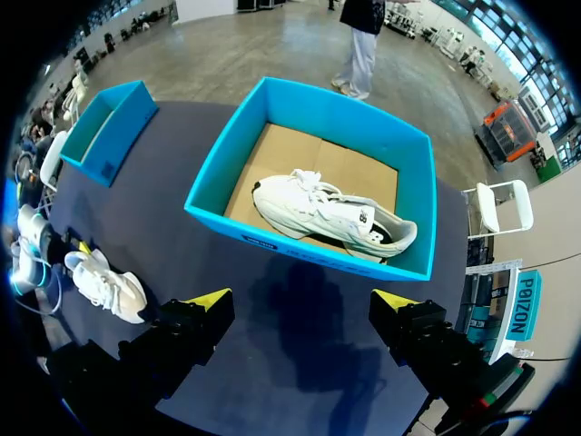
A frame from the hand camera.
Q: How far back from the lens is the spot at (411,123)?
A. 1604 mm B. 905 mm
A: A.
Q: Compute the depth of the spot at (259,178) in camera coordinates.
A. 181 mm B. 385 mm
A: B.
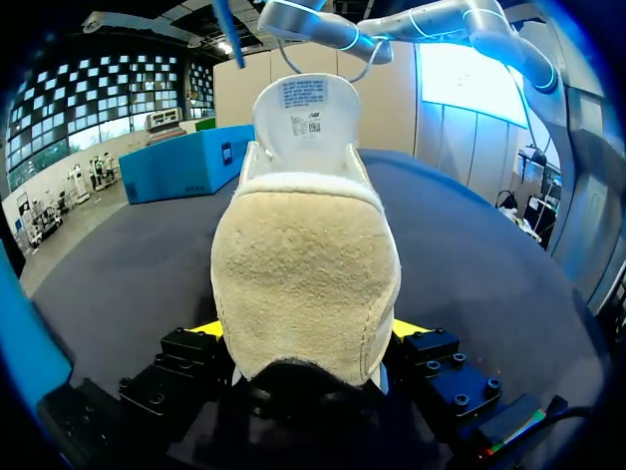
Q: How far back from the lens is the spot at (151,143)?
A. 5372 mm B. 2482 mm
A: B.
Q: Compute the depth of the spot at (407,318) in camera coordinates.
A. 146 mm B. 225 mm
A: A.
